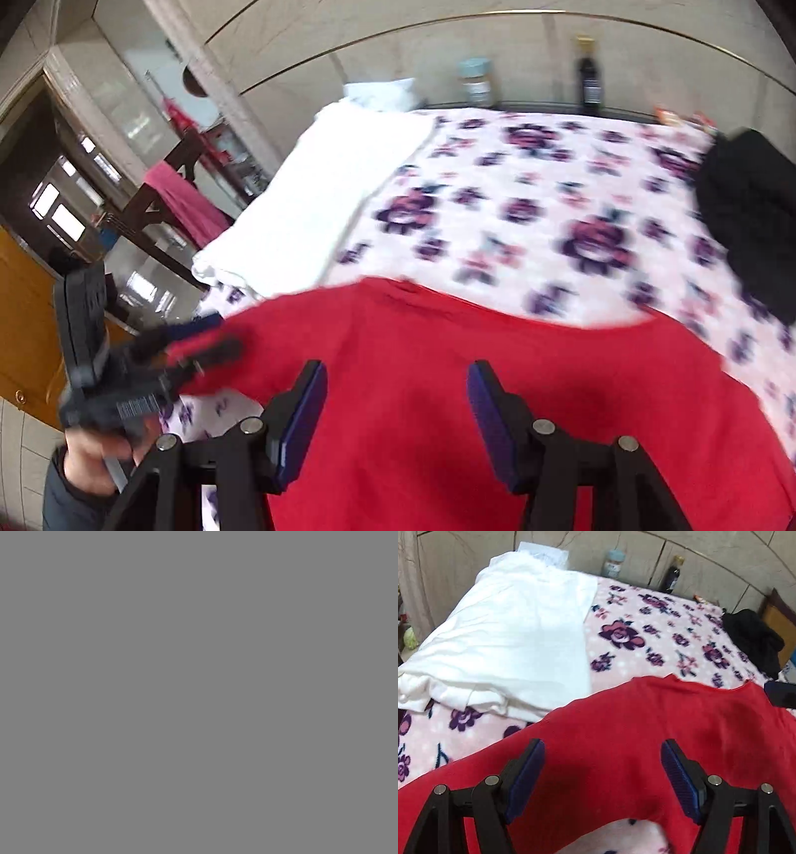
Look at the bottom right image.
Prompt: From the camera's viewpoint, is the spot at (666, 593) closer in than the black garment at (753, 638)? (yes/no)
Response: no

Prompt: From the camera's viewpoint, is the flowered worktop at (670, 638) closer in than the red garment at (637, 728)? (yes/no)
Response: no

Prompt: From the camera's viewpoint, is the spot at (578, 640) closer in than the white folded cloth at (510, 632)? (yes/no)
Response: no

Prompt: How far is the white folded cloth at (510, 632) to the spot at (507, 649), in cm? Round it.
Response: 4 centimetres

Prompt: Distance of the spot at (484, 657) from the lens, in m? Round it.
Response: 0.17 metres

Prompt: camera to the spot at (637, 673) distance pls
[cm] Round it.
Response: 25 centimetres

